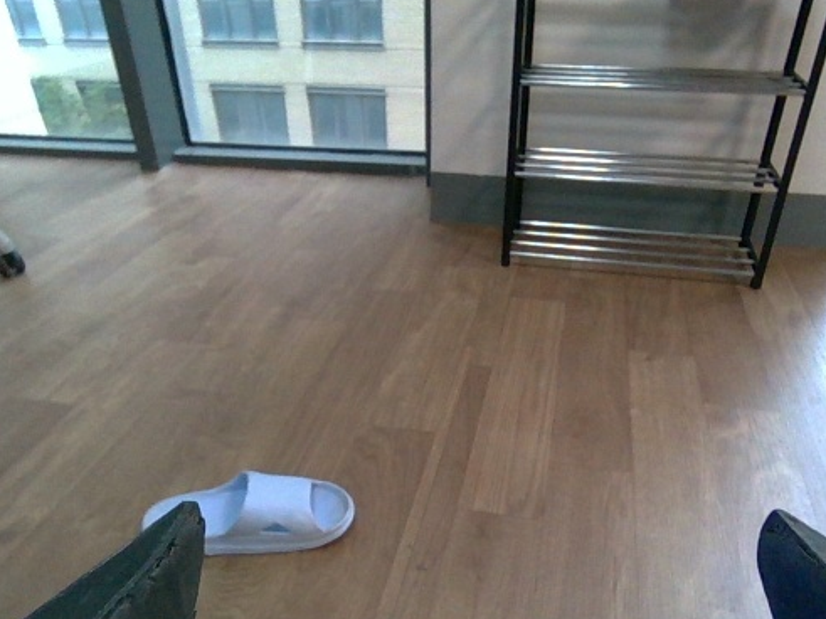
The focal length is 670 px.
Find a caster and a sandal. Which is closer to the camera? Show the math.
Caster: at (5, 263), depth ≈ 139.6 cm
Sandal: at (254, 513), depth ≈ 70.9 cm
Depths: 70.9 < 139.6
Closer: sandal
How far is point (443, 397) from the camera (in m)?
1.005
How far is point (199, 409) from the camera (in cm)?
98.3
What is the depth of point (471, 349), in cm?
112.3
